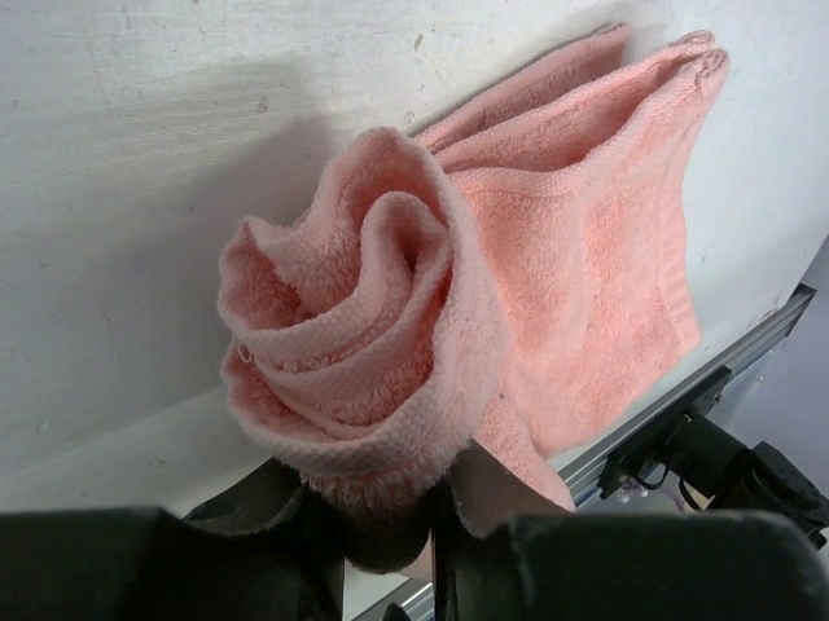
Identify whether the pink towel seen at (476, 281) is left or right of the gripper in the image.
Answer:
Right
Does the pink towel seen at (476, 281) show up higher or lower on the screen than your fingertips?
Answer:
Higher
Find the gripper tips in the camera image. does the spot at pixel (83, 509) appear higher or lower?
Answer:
Lower
